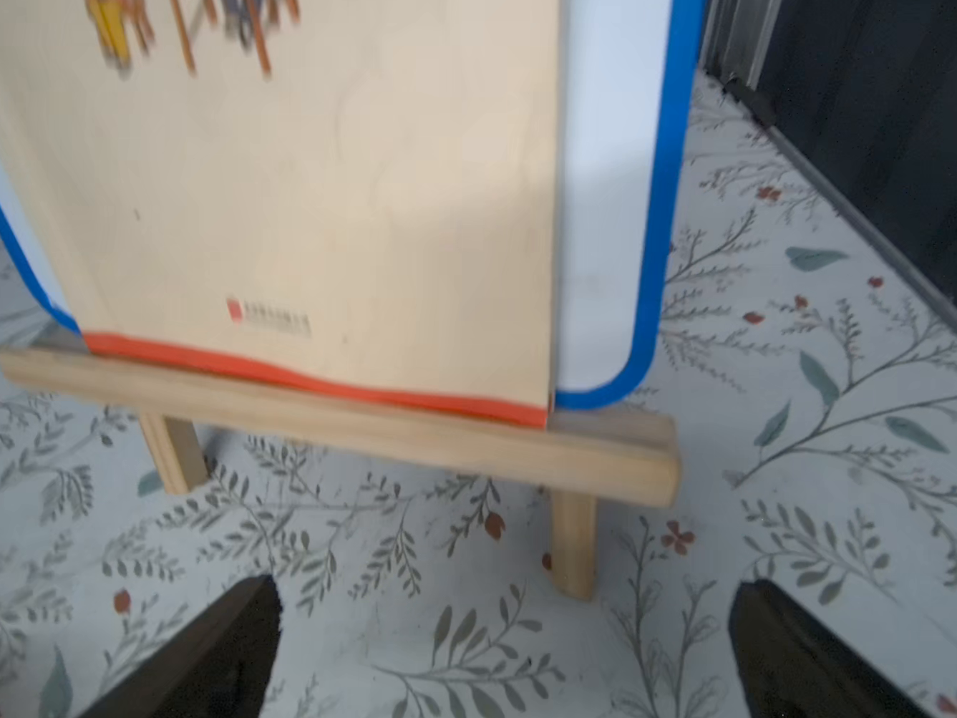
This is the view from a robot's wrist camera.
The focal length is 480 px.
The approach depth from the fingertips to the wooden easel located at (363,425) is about 5.1 centimetres.
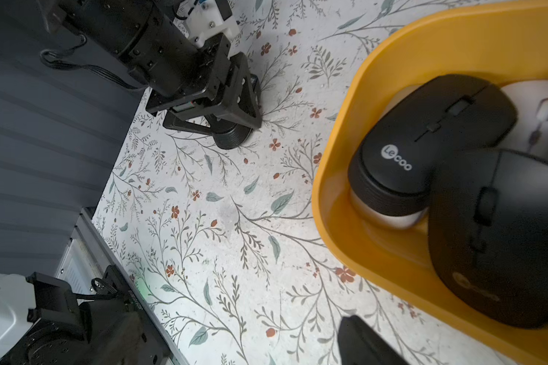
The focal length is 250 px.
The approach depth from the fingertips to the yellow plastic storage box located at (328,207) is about 9.8 centimetres.
